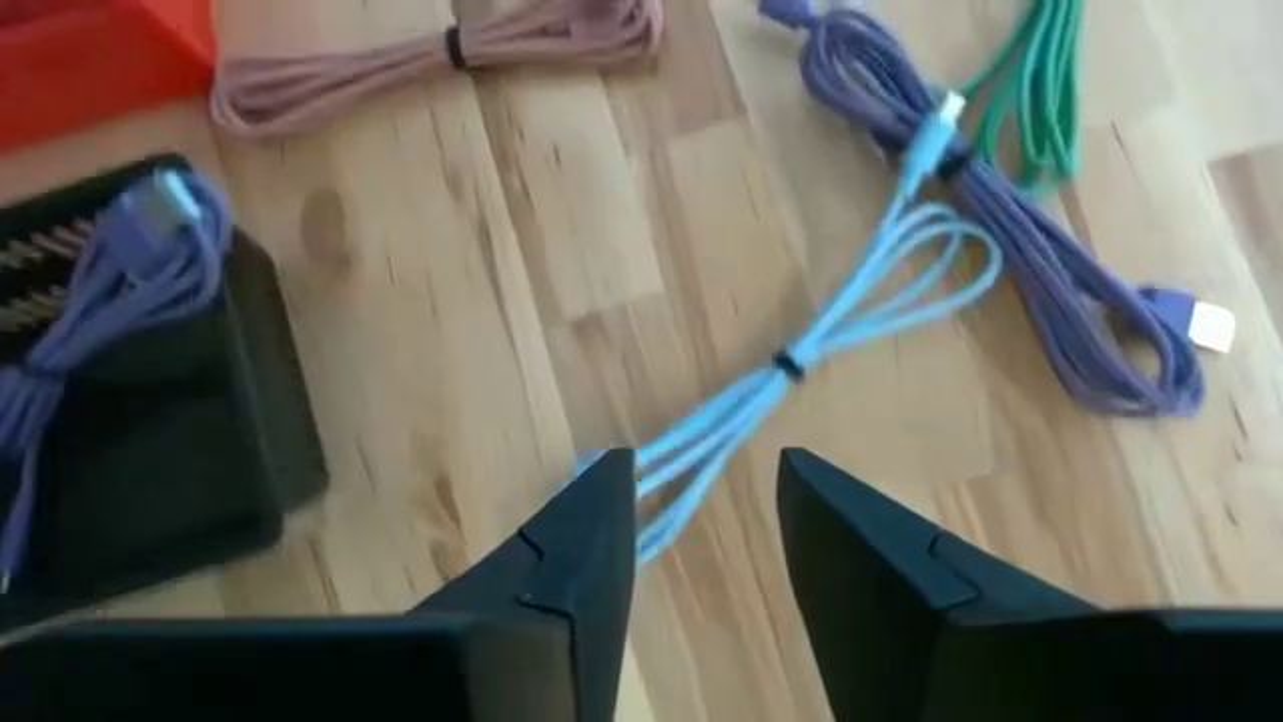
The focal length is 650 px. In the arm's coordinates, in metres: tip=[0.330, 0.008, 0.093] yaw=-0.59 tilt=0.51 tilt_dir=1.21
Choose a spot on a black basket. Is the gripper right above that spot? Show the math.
Black basket: pixel (181, 458)
Where the gripper would land: (726, 460)
Offset right in the image ~ -0.191 m
Offset up in the image ~ -0.001 m
Image right, in the arm's axes = (cos(yaw), sin(yaw)) = (cos(-0.59), sin(-0.59)) = (0.831, -0.556)
Image up, in the arm's axes = (-sin(yaw), cos(yaw)) = (0.556, 0.831)
Move = offset right * image right + offset up * image up = -0.191 * (0.831, -0.556) + (-0.001) * (0.556, 0.831) = (-0.159, 0.105) m
Target = tip + move = (0.330, 0.008) + (-0.159, 0.105) = (0.171, 0.113) m
Distance to move = sqrt((-0.159)**2 + 0.105**2) = 0.191 m
Lined up (within 0.02 m)? 0.191 >= 0.02, so no
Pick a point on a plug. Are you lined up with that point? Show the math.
Plug: pixel (1209, 323)
Where the gripper would land: (726, 460)
Offset right in the image ~ 0.155 m
Offset up in the image ~ 0.044 m
Image right, in the arm's axes = (cos(yaw), sin(yaw)) = (cos(-0.59), sin(-0.59)) = (0.831, -0.556)
Image up, in the arm's axes = (-sin(yaw), cos(yaw)) = (0.556, 0.831)
Move = offset right * image right + offset up * image up = 0.155 * (0.831, -0.556) + 0.044 * (0.556, 0.831) = (0.153, -0.050) m
Target = tip + move = (0.330, 0.008) + (0.153, -0.050) = (0.483, -0.042) m
Distance to move = sqrt(0.153**2 + (-0.050)**2) = 0.161 m
Lined up (within 0.02 m)? 0.161 >= 0.02, so no
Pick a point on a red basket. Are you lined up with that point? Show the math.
Red basket: pixel (101, 57)
Where the gripper would land: (726, 460)
Offset right in the image ~ -0.194 m
Offset up in the image ~ 0.124 m
Image right, in the arm's axes = (cos(yaw), sin(yaw)) = (cos(-0.59), sin(-0.59)) = (0.831, -0.556)
Image up, in the arm's axes = (-sin(yaw), cos(yaw)) = (0.556, 0.831)
Move = offset right * image right + offset up * image up = -0.194 * (0.831, -0.556) + 0.124 * (0.556, 0.831) = (-0.092, 0.211) m
Target = tip + move = (0.330, 0.008) + (-0.092, 0.211) = (0.238, 0.219) m
Distance to move = sqrt((-0.092)**2 + 0.211**2) = 0.230 m
Lined up (within 0.02 m)? 0.230 >= 0.02, so no
